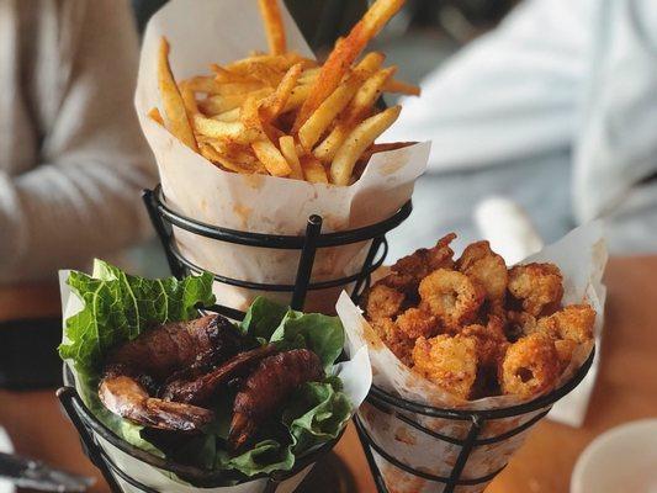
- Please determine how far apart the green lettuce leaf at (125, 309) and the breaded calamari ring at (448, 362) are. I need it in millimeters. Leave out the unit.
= 153
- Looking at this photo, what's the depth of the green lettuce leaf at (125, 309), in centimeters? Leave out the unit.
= 58.0
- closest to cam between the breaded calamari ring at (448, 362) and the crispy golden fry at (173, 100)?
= breaded calamari ring
